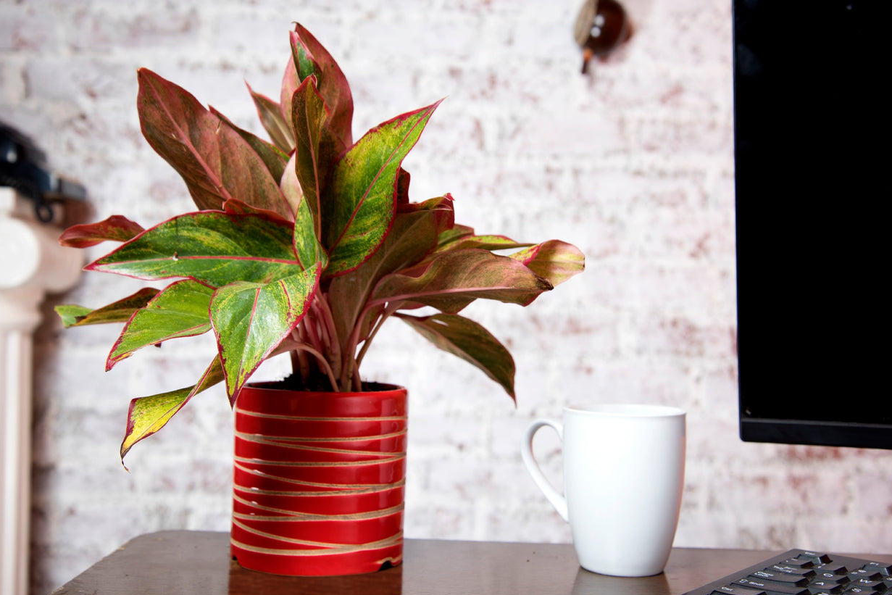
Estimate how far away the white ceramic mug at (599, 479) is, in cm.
57.7
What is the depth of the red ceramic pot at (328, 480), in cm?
55.8
